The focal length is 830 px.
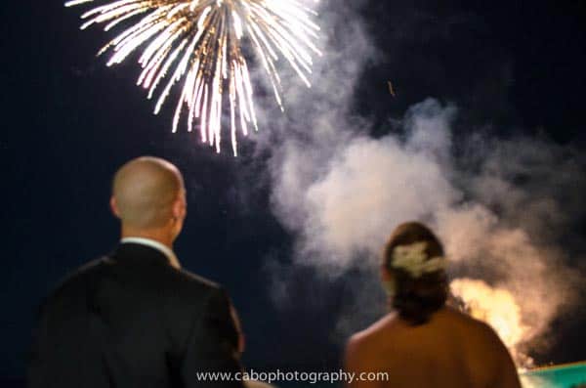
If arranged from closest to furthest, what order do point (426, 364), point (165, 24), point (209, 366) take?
point (209, 366)
point (426, 364)
point (165, 24)

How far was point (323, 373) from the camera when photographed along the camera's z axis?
4797 mm

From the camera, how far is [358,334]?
3.90m

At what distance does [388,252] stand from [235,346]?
3.34 feet

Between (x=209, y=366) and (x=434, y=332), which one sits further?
(x=434, y=332)

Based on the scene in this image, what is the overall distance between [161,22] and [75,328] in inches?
297

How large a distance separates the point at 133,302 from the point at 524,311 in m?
31.1

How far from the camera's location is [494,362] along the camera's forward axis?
12.1ft

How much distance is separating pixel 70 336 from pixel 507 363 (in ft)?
6.21

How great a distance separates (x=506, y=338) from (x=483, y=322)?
96.3 ft

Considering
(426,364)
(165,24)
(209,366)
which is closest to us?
(209,366)

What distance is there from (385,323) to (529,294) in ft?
100

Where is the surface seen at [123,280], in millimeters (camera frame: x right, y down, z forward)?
(-648, 329, 3182)

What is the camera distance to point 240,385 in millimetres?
3027

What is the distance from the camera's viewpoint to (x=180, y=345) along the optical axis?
3.06 metres

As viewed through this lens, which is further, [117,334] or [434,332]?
[434,332]

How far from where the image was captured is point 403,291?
3801mm

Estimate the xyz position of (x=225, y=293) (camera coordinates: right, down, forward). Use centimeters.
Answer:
(-26, 37, 313)

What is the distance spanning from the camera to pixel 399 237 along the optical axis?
3805 millimetres

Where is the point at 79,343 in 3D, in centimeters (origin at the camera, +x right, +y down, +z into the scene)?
(-80, 56, 312)

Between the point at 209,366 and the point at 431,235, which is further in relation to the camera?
the point at 431,235

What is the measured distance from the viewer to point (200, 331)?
9.96 ft

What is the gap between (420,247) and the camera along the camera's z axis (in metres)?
3.75
